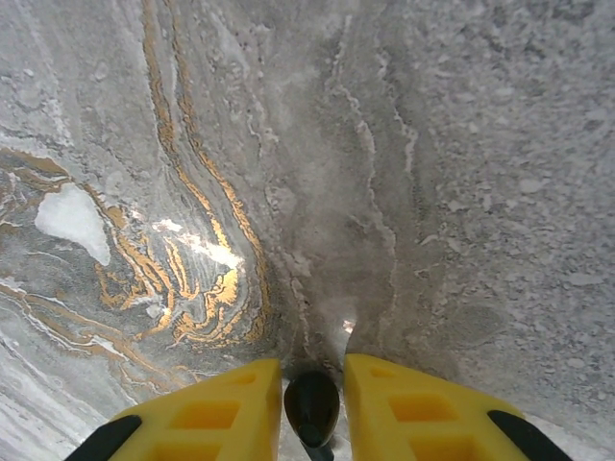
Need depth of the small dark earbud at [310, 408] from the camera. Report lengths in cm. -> 8.6 centimeters
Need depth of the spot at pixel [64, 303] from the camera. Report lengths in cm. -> 10.3 centimeters
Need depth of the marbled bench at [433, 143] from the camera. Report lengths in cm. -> 7.0 centimeters
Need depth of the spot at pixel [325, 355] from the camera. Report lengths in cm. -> 9.3 centimeters
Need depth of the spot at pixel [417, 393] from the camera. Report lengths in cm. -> 7.0 centimeters
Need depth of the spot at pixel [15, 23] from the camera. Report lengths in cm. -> 7.7 centimeters
